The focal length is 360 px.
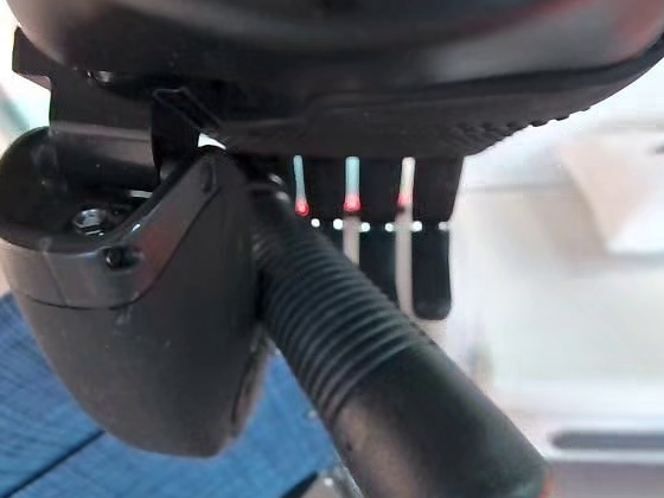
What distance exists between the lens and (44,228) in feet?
0.185

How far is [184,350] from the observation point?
0.222 ft

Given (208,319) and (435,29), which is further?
(208,319)

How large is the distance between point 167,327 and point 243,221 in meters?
0.026

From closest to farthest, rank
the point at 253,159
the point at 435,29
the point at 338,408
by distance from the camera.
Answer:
the point at 435,29 < the point at 338,408 < the point at 253,159

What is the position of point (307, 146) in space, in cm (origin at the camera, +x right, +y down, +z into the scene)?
(-0.5, -2.3, 8.1)

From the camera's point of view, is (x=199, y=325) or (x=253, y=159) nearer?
(x=199, y=325)

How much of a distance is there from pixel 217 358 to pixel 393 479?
42 millimetres

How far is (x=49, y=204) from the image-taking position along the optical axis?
0.060 meters

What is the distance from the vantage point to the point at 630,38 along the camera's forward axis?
0.052 metres

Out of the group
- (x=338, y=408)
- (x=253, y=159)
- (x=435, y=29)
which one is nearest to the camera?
(x=435, y=29)

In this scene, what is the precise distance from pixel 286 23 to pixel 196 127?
2.9cm

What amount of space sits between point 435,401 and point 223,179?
5.6 centimetres

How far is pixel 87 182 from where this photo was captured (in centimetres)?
6.2

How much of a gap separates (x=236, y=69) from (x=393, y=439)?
63 mm

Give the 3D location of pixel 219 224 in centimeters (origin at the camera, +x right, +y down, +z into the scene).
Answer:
(-2.1, -0.5, 6.9)

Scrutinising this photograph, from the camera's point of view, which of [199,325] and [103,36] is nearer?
[103,36]

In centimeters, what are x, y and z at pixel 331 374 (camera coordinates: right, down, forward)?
(0.0, 2.5, 6.9)

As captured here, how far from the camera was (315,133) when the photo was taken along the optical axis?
72 millimetres

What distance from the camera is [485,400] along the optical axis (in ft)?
0.214

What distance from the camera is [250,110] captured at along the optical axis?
0.207 ft

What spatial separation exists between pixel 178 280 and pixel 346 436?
42 millimetres

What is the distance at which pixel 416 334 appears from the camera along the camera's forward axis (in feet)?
0.237
